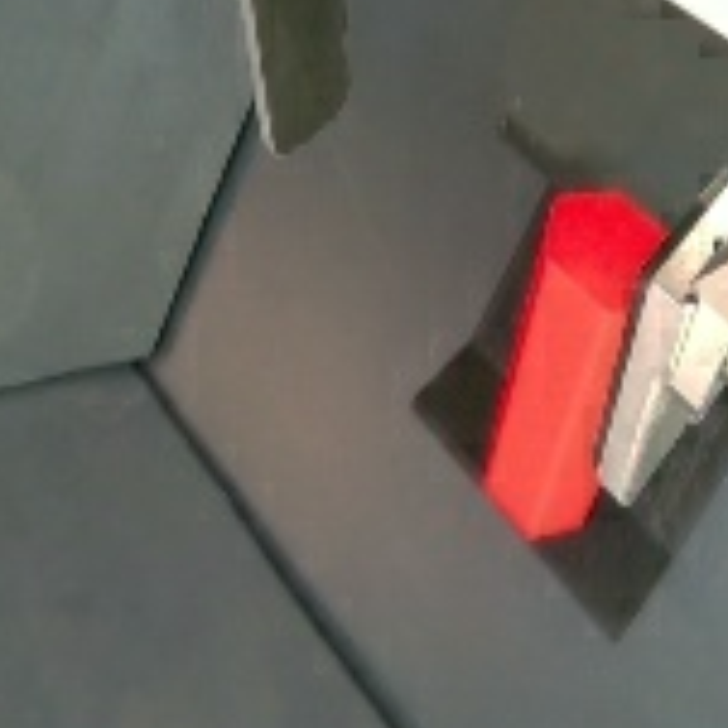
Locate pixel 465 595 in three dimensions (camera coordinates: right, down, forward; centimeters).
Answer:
(5.1, 8.7, 37.1)

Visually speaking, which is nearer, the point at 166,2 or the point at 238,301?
the point at 166,2

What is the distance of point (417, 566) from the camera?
0.387 metres

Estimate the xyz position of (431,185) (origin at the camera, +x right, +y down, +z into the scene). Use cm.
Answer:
(3.5, -6.7, 38.1)

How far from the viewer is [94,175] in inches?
17.39

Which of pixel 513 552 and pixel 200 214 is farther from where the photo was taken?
pixel 200 214

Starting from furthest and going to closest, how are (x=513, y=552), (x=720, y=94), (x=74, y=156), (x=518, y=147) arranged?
(x=74, y=156) → (x=513, y=552) → (x=720, y=94) → (x=518, y=147)

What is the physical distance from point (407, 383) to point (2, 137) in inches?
9.77

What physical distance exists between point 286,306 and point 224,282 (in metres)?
0.048

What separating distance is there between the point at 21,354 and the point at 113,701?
0.177m

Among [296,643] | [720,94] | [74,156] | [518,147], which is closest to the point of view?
[518,147]

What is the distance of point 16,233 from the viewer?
0.451m

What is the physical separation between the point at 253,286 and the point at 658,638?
0.261 metres

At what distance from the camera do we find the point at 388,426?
395 millimetres

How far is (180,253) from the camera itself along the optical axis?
18.11 inches

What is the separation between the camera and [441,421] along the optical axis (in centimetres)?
33.9

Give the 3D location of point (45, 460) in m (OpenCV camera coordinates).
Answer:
(-0.191, 0.044, 0.464)

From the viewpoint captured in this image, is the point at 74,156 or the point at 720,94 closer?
the point at 720,94

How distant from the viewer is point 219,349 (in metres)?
0.458

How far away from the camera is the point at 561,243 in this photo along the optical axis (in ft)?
0.818

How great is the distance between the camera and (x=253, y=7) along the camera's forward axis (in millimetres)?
136

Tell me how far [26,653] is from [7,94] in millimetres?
228

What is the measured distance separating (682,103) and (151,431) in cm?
32.8
